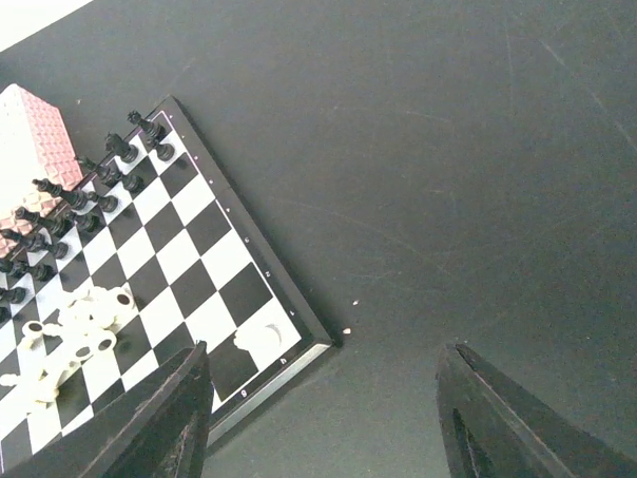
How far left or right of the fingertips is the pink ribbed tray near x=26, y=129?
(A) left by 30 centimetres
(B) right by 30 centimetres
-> A
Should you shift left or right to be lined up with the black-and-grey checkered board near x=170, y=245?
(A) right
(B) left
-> B
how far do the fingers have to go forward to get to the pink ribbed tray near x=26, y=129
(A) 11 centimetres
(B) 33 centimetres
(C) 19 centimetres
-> B
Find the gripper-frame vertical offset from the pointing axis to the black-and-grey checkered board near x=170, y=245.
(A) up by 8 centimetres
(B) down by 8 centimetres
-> B
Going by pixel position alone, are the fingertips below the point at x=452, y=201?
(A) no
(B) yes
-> B
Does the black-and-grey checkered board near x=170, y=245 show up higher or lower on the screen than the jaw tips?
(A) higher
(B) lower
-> A
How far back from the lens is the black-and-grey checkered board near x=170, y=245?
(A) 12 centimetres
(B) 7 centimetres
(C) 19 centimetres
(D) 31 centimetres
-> D
